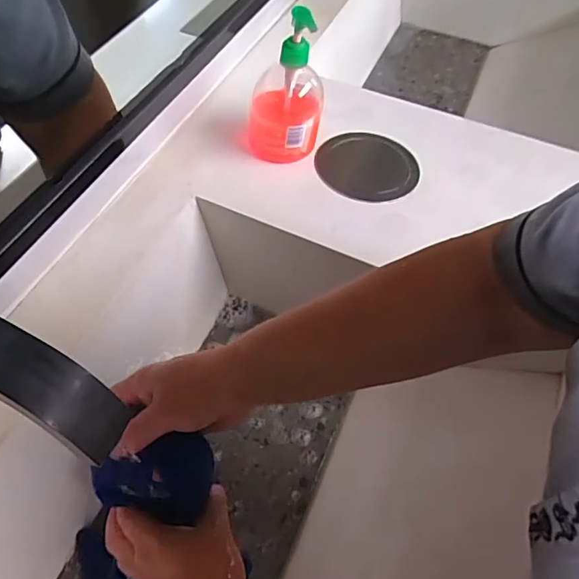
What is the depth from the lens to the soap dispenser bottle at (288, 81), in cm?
59.0
